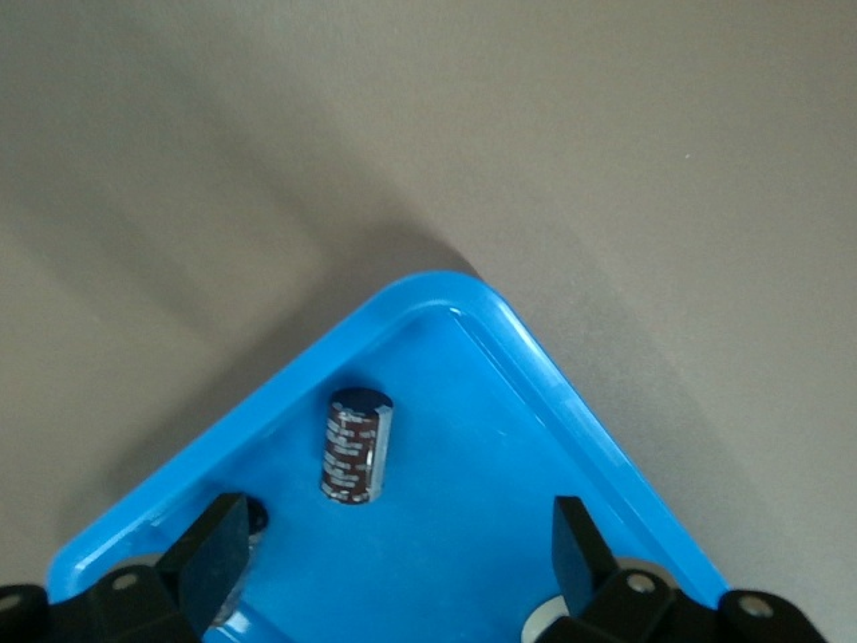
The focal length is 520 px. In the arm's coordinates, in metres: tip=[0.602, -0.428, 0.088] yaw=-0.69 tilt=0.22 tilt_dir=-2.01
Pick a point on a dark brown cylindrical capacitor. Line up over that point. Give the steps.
Dark brown cylindrical capacitor: at (358, 411)
Spot straight below the gripper: (400, 401)
Error right in the image ~ -0.017 m
Error up in the image ~ 0.008 m
Image right, in the arm's axes = (cos(yaw), sin(yaw)) = (cos(-0.69), sin(-0.69)) = (0.771, -0.637)
Image up, in the arm's axes = (-sin(yaw), cos(yaw)) = (0.637, 0.771)
Move = error right * image right + error up * image up = -0.017 * (0.771, -0.637) + 0.008 * (0.637, 0.771) = (-0.008, 0.017) m
Goal = tip + move = (0.602, -0.428) + (-0.008, 0.017) = (0.594, -0.411) m
Distance to move = sqrt((-0.008)**2 + 0.017**2) = 0.019 m
Already lined up (within 0.02 m)? 0.019 < 0.02, so yes
